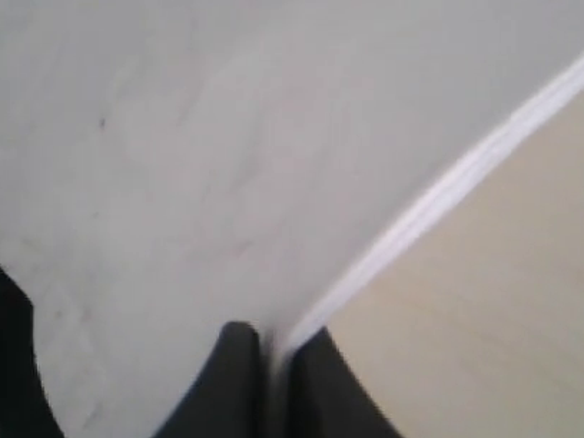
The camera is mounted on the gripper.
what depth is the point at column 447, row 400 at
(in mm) Estimated at 304 mm.
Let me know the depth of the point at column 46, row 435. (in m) I'd say 0.349 m.
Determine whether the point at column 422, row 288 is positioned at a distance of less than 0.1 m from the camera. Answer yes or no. no
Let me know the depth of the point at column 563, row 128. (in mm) Looks like 299 mm.
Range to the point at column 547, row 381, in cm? That's 29.1 cm.
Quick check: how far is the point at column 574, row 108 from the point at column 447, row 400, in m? approx 0.134 m
